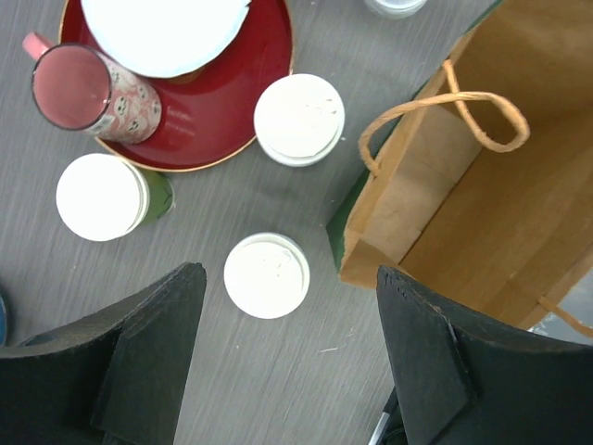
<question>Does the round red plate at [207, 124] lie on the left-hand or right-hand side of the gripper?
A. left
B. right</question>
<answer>A</answer>
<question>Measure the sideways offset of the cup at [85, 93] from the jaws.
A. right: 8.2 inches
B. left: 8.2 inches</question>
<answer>B</answer>
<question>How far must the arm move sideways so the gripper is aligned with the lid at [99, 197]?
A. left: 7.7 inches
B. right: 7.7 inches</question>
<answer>A</answer>
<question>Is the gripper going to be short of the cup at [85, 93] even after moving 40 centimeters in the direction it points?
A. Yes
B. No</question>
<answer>B</answer>
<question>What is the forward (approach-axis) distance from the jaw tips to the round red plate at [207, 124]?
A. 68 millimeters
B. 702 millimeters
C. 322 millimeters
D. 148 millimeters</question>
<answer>C</answer>
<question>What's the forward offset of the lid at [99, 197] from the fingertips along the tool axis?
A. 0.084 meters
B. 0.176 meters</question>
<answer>B</answer>
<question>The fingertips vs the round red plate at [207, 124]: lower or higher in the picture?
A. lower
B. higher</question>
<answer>A</answer>
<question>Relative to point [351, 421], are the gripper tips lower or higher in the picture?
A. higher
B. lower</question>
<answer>A</answer>
